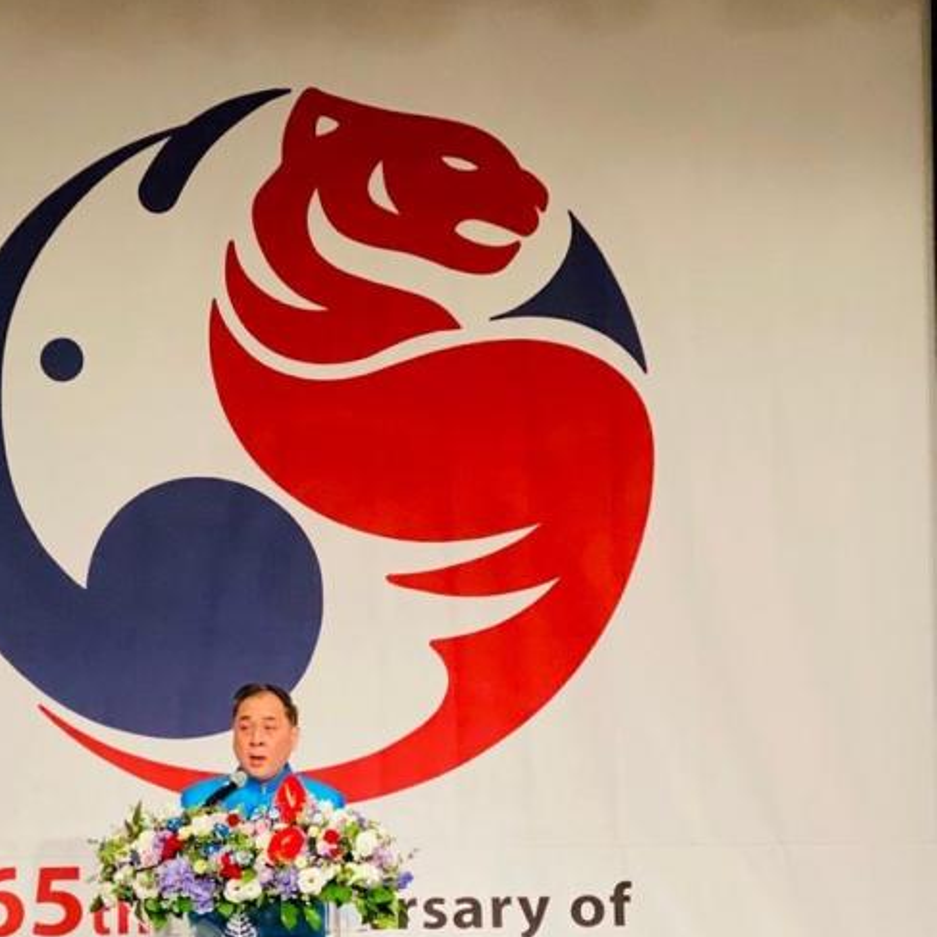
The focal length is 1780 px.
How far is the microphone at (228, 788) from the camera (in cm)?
432.0
